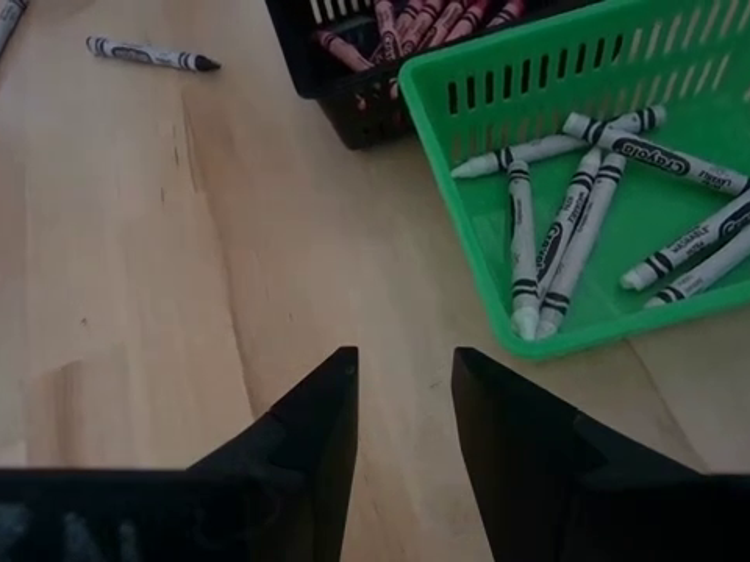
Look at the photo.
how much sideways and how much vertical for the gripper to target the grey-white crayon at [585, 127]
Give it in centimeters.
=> right 7.8cm, up 4.6cm
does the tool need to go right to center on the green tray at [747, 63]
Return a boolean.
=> true
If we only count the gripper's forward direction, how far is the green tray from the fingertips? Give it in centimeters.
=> roughly 12.1cm
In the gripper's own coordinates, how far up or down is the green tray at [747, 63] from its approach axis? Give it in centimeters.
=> up 7.1cm
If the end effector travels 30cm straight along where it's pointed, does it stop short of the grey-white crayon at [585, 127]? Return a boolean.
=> false
